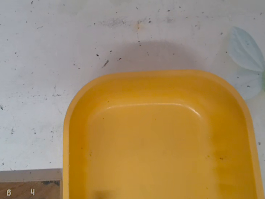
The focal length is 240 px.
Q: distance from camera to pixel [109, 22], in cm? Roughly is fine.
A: Relative to the camera, pixel [109, 22] sits at a depth of 30 cm.
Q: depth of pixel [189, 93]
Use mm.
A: Pixel [189, 93] has a depth from the camera of 265 mm.
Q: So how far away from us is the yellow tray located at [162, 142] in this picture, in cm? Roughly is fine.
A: The distance between the lens and the yellow tray located at [162, 142] is 28 cm.
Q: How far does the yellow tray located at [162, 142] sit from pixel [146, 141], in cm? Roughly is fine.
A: The straight-line distance between pixel [146, 141] and the yellow tray located at [162, 142] is 2 cm.
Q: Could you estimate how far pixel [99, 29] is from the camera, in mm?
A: Measured from the camera, pixel [99, 29] is 301 mm away.
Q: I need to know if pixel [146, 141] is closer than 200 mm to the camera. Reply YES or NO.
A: NO
